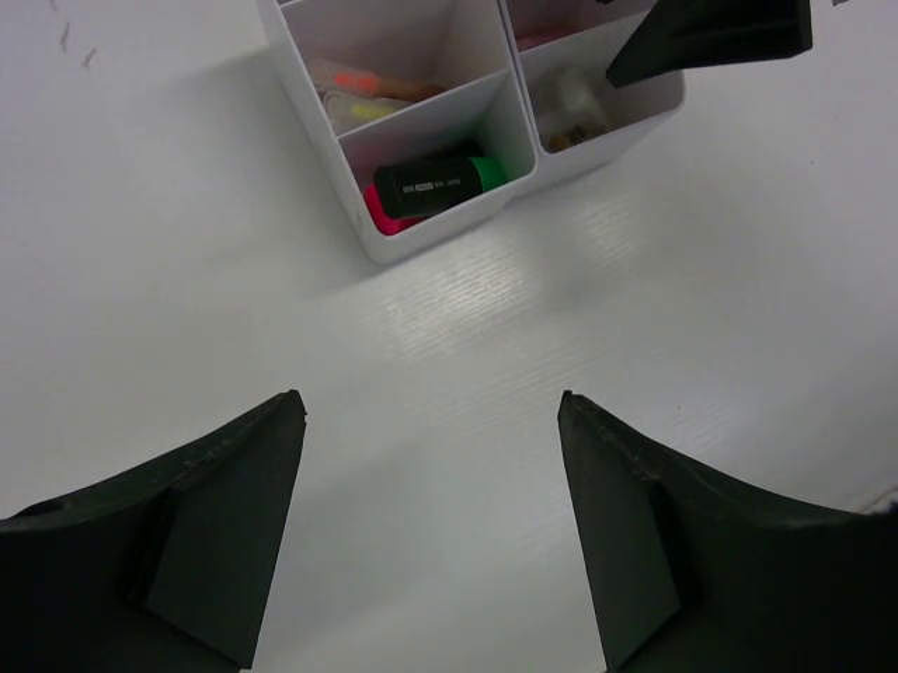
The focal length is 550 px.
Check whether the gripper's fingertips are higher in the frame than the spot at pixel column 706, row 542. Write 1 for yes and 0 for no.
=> 1
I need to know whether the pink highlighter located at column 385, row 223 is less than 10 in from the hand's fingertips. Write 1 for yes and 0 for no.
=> 1
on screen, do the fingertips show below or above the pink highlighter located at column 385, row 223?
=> below
